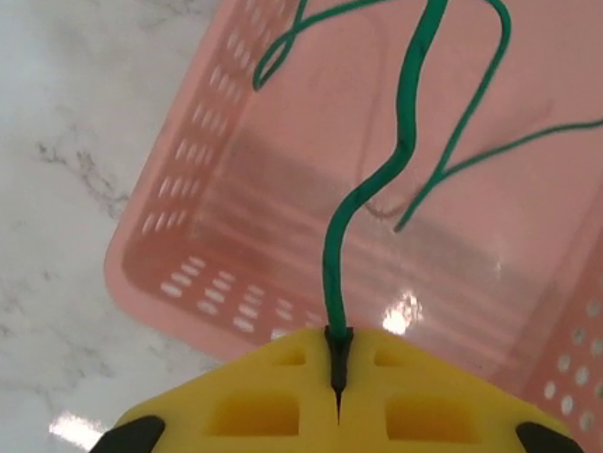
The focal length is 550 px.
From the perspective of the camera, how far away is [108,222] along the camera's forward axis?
275 millimetres

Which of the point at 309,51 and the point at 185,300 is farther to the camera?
the point at 309,51

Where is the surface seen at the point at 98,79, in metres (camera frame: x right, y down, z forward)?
(-0.098, -0.072, 0.268)

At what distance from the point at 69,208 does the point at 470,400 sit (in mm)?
247

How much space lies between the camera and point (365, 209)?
0.886 ft

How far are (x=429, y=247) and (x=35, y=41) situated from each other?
0.217m

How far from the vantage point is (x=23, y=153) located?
272mm

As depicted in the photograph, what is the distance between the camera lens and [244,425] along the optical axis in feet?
0.251

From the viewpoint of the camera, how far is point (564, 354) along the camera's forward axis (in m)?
0.261

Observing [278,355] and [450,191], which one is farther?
[450,191]

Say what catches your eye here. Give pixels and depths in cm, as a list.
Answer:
- pink basket (184, 223): 25.9 cm

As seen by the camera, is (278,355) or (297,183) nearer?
(278,355)

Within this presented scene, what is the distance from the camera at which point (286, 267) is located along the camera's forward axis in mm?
273

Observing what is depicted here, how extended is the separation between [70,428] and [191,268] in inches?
4.59

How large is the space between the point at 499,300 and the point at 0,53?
0.275 meters

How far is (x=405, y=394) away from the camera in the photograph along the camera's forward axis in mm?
72

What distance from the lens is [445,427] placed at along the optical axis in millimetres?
74

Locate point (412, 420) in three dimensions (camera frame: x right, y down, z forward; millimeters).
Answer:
(15, 26, 74)
